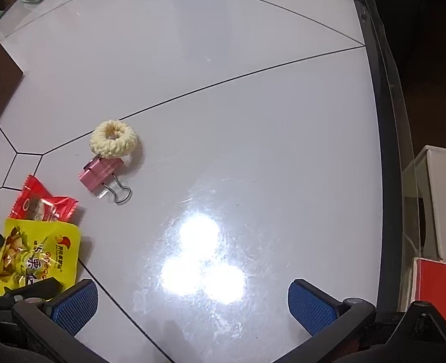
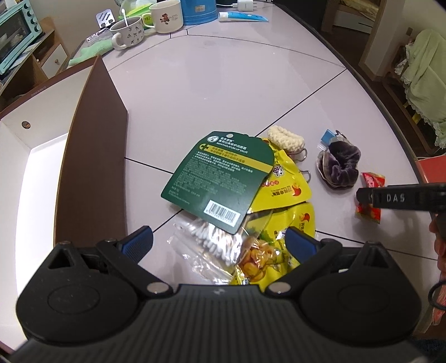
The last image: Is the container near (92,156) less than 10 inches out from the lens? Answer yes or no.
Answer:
yes
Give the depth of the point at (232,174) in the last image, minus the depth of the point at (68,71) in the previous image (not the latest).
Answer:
-5.8 inches
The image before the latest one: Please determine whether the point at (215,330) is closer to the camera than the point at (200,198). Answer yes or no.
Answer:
yes
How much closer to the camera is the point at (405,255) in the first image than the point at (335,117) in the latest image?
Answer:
2.8 inches
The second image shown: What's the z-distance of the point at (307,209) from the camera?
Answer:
~7.9 inches
